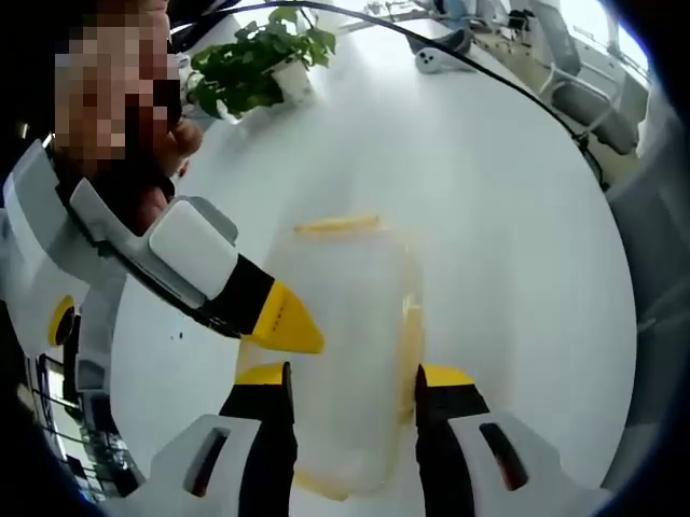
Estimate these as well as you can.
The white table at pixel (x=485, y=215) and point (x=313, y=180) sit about 22.3cm from each other.
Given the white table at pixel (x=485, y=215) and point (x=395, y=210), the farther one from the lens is point (x=395, y=210).
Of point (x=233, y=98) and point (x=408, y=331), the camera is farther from point (x=233, y=98).
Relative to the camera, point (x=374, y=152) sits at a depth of 28.2cm.
